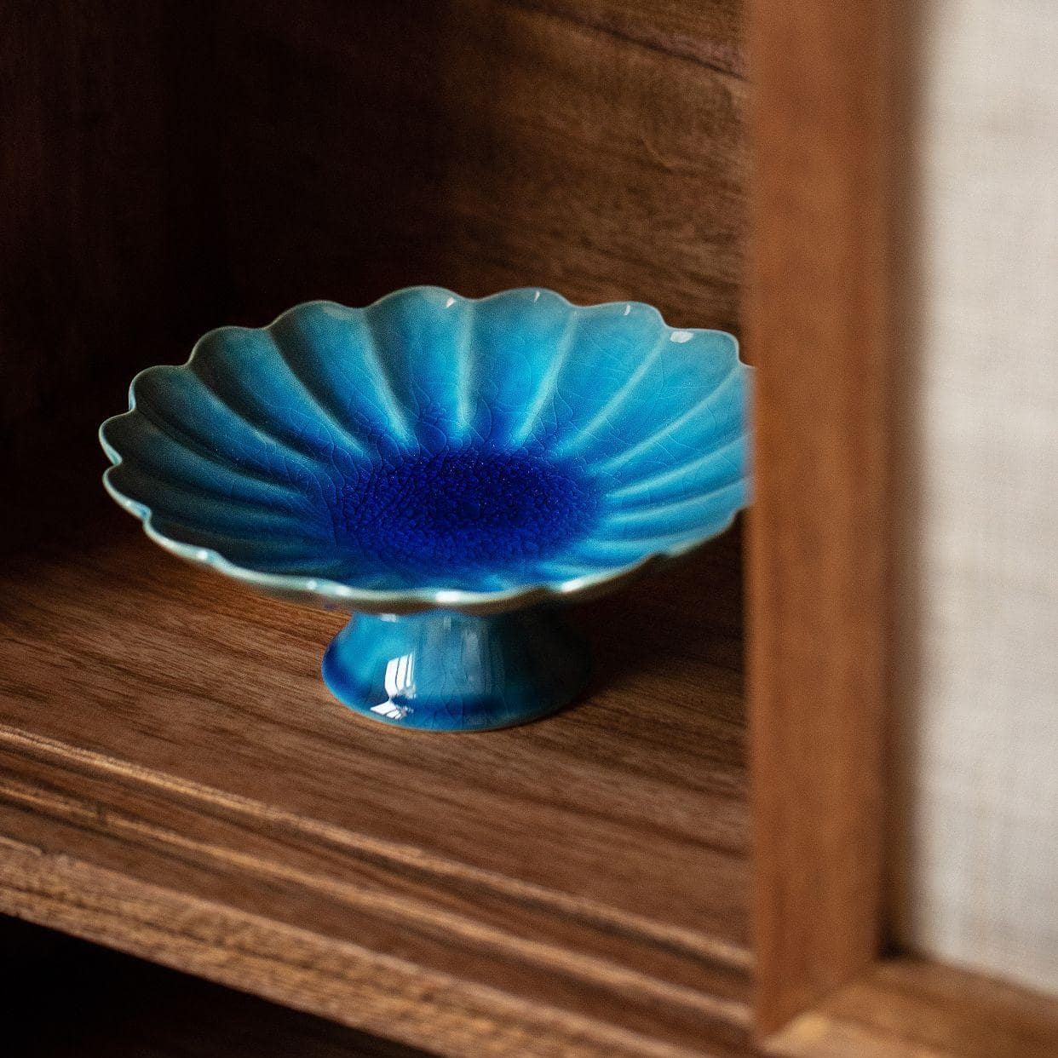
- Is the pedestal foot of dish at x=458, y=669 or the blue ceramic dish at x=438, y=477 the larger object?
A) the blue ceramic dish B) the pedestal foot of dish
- A)
